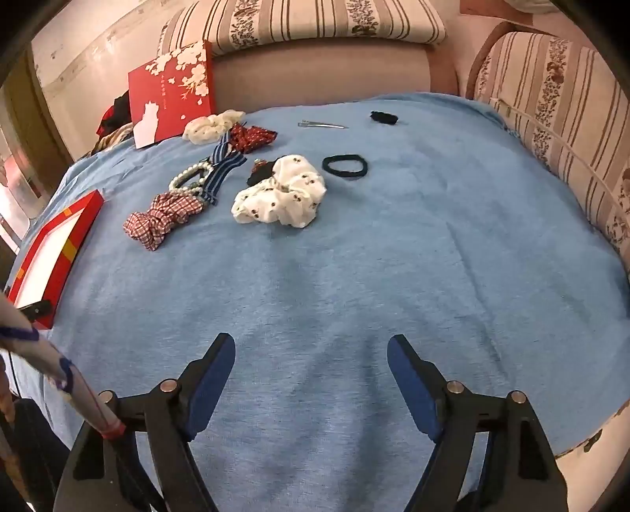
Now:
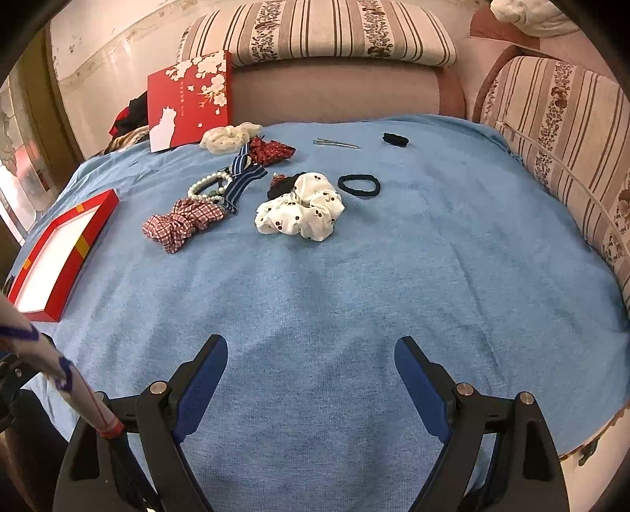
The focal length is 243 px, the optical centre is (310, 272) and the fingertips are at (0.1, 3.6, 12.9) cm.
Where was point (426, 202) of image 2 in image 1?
[418, 181]
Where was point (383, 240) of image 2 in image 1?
[371, 222]
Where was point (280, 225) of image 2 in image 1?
[257, 213]
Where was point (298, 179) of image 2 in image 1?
[276, 163]
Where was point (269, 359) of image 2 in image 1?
[245, 359]
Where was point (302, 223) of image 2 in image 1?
[279, 209]
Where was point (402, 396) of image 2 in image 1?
[392, 397]
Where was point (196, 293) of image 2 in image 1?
[174, 290]
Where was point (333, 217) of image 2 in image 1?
[314, 201]
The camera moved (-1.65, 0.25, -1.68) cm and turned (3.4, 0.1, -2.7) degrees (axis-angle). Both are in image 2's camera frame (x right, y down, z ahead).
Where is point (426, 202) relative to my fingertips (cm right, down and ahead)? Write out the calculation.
Match in image 1: (418, 181)
Lens distortion: too large to triangulate
Estimated depth ~ 26.7 cm
Right of the camera ~ 14.3 cm
Down from the camera ~ -8.6 cm
Offset = (right, down, depth) - fingertips = (14.3, -8.6, 26.7) - (0.1, 3.6, 12.9) = (14.2, -12.2, 13.8) cm
Is that point where the fingertips would close? no
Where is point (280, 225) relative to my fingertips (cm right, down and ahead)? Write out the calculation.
Match in image 1: (257, 213)
Lens distortion: too large to triangulate
Estimated depth ~ 21.8 cm
Right of the camera = (x - centre x) * depth / focal length = (280 - 310) * 21.8 / 243 = -2.7 cm
Down from the camera = (y - centre y) * depth / focal length = (225 - 272) * 21.8 / 243 = -4.2 cm
Offset = (right, down, depth) - fingertips = (-2.7, -4.2, 21.8) - (0.1, 3.6, 12.9) = (-2.8, -7.8, 8.9) cm
Is that point where the fingertips would close? no
